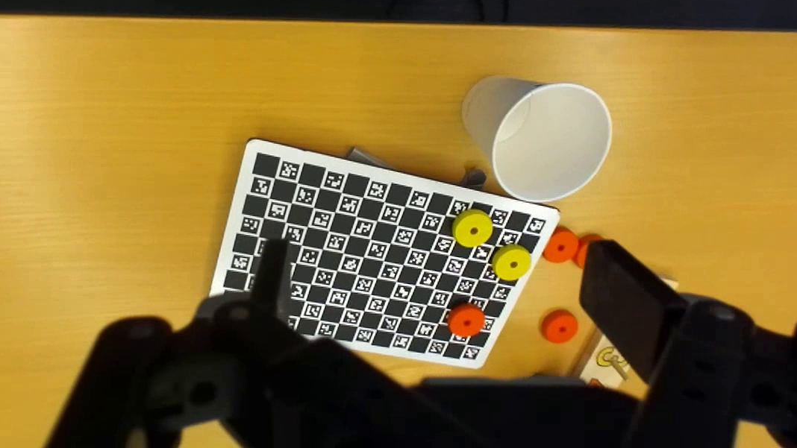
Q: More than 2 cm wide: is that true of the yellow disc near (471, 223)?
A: yep
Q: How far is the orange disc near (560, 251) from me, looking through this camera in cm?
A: 54.0 cm
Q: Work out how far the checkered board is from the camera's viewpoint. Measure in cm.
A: 51.8 cm
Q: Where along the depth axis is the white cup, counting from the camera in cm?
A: 47.7 cm
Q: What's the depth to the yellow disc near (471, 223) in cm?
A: 49.5 cm
